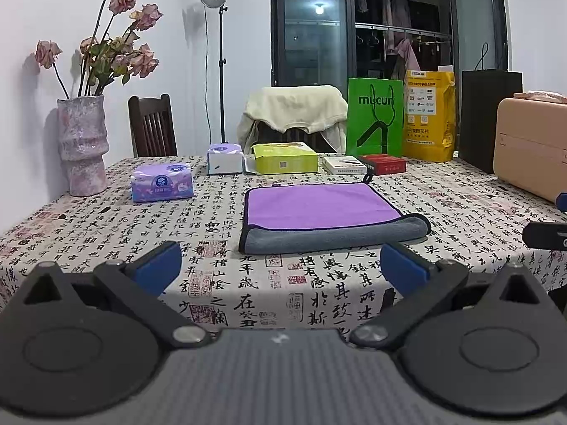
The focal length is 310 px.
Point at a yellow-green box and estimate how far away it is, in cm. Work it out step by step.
Pixel: (275, 158)
Edge pixels: (255, 159), (317, 156)
Apparent span = sqrt((317 - 255)^2 + (159 - 156)^2) = 62 px
Real span: about 16.9 cm
Depth = focal length * real span / apparent span = 310 * 16.9 / 62 = 84.5 cm
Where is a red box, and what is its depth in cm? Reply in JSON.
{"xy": [384, 164], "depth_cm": 82.9}
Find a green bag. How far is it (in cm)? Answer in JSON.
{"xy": [375, 122], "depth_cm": 96.9}
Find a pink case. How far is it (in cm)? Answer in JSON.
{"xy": [546, 145], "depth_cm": 52.6}
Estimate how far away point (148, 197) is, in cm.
62.3
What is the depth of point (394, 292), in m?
0.35
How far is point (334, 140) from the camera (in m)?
1.84
